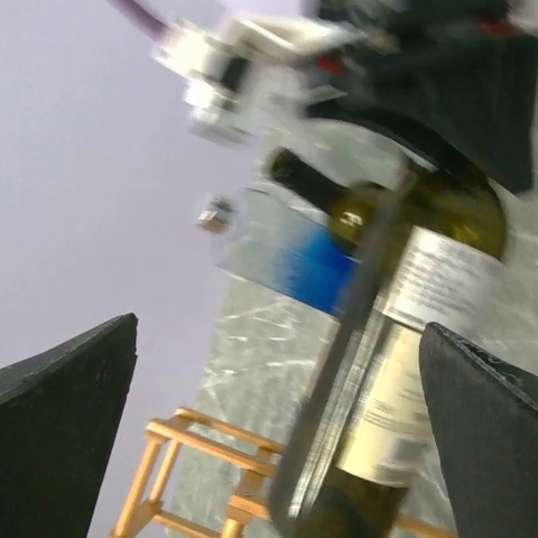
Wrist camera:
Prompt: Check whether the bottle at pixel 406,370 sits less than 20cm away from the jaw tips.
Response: yes

